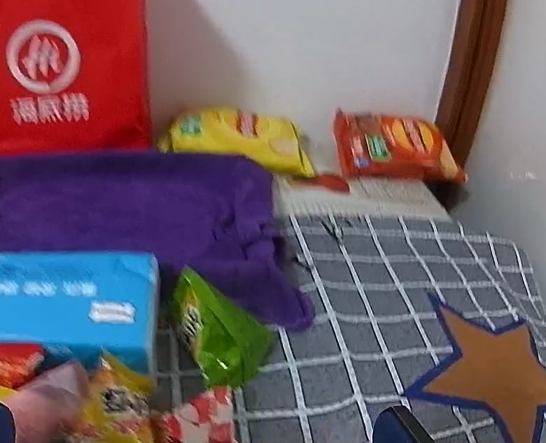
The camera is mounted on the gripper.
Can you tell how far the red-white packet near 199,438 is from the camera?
Close to 21.8 centimeters.
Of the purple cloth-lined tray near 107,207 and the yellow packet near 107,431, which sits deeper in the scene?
The purple cloth-lined tray, I'd say.
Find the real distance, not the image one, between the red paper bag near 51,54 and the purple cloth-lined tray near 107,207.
That's roughly 19.0 centimeters.
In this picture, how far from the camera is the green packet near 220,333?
About 27.2 centimeters from the camera.
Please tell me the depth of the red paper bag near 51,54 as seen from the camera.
I'd say 40.9 centimeters.
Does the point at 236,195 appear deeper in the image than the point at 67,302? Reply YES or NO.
YES
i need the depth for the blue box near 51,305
Somewhere near 24.3 centimeters.
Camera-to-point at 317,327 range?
The point at 317,327 sits about 33.6 centimeters away.
